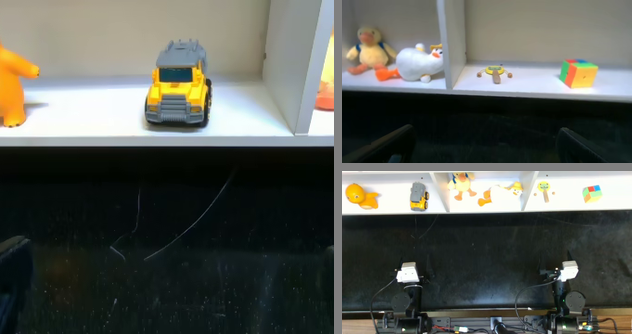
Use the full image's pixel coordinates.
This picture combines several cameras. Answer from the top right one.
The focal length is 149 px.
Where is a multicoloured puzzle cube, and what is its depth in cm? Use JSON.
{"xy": [577, 72], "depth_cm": 31.2}
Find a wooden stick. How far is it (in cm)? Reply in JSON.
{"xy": [495, 74], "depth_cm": 37.2}
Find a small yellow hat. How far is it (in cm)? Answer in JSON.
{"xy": [435, 46], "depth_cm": 34.0}
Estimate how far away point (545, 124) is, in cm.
35.3
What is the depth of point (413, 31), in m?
0.45
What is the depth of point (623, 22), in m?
0.42
